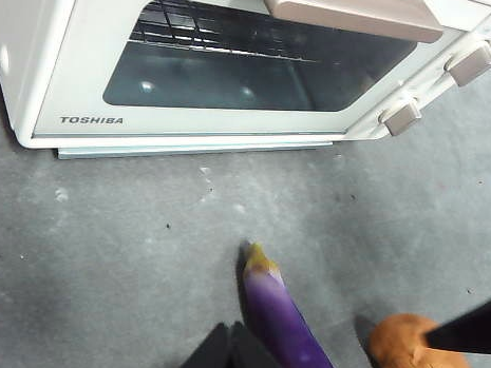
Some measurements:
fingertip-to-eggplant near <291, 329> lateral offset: right by 0.042 m
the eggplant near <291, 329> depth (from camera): 0.335 m
